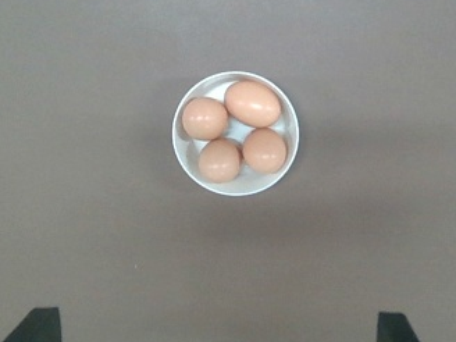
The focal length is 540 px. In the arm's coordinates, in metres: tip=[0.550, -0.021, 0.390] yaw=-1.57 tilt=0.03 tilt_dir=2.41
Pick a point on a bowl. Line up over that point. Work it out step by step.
Bowl: pixel (248, 182)
Going straight down, the gripper lands at: (252, 139)
Gap right in the picture ≈ -0.005 m
Gap up in the picture ≈ -0.042 m
Picture right, in the arm's axes = (cos(yaw), sin(yaw)) = (cos(-1.57), sin(-1.57)) = (0.001, -1.000)
Picture up, in the arm's axes = (-sin(yaw), cos(yaw)) = (1.000, 0.001)
Move = gap right · picture right + gap up · picture up = -0.005 · (0.001, -1.000) + (-0.042) · (1.000, 0.001) = (-0.042, 0.005) m
Target = tip + move = (0.550, -0.021) + (-0.042, 0.005) = (0.508, -0.016) m
Length of the move = √((-0.042)² + 0.005²) = 0.042 m
Already lined up (within 0.02 m)? 0.042 ≥ 0.02, so no
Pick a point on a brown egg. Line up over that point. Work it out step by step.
Brown egg: pixel (263, 146)
Going straight down, the gripper lands at: (252, 139)
Gap right in the picture ≈ 0.011 m
Gap up in the picture ≈ -0.006 m
Picture right, in the arm's axes = (cos(yaw), sin(yaw)) = (cos(-1.57), sin(-1.57)) = (0.001, -1.000)
Picture up, in the arm's axes = (-sin(yaw), cos(yaw)) = (1.000, 0.001)
Move = gap right · picture right + gap up · picture up = 0.011 · (0.001, -1.000) + (-0.006) · (1.000, 0.001) = (-0.006, -0.011) m
Target = tip + move = (0.550, -0.021) + (-0.006, -0.011) = (0.544, -0.032) m
Length of the move = √((-0.006)² + (-0.011)²) = 0.013 m
Already lined up (within 0.02 m)? 0.013 < 0.02, so yes
